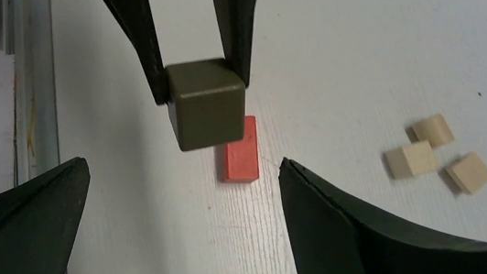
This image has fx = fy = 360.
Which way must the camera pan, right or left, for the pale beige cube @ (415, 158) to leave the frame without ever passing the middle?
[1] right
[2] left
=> 2
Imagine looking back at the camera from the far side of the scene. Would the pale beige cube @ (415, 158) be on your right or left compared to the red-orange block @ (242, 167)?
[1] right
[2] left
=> 2
